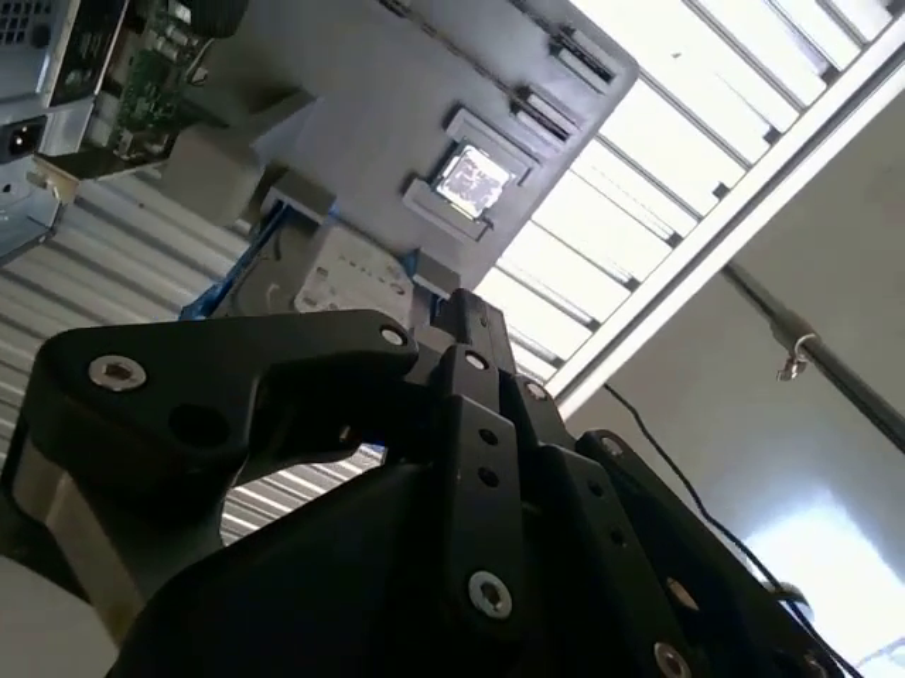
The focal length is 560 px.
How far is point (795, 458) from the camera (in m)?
1.515
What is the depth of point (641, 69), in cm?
31.1
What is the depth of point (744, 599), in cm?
8.3
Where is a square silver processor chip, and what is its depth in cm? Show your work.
Location: (473, 182)
Endpoints: (447, 163), (497, 200)
Span in pixels = √((497 − 447)² + (200 − 163)²) = 62 px
True span ≈ 3.6 cm
Depth = focal length × true span / span in pixels = 560 × 3.6 / 62 = 32.5 cm
